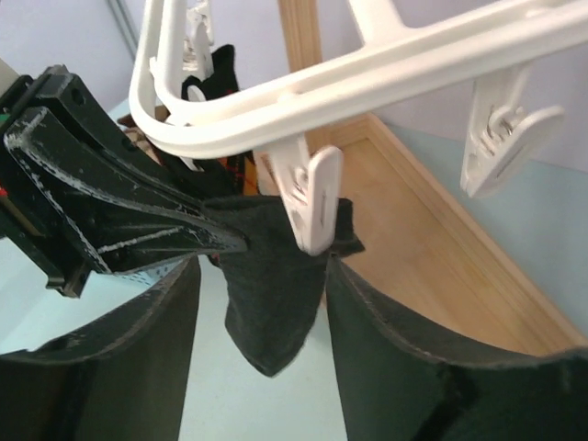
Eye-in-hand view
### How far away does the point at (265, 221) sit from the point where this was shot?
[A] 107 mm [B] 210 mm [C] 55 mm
[B] 210 mm

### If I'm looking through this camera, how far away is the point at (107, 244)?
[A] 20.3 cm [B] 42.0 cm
[A] 20.3 cm

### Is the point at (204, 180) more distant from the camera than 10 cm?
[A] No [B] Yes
[B] Yes

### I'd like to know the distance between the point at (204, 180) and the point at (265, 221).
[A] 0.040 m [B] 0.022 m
[A] 0.040 m

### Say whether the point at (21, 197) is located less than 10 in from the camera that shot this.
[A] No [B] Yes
[B] Yes

